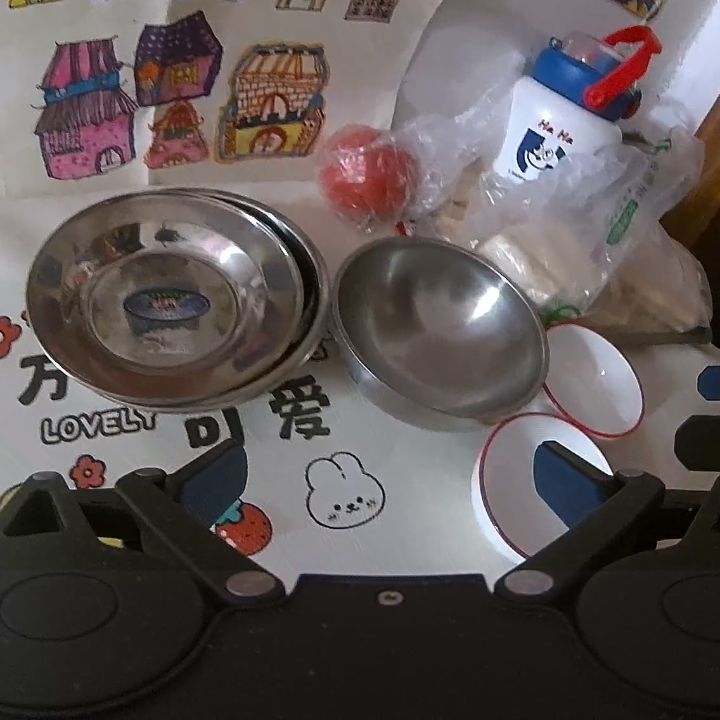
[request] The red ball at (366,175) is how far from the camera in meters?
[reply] 0.316
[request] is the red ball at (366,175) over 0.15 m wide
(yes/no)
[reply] no
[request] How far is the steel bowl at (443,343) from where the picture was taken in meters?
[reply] 0.257
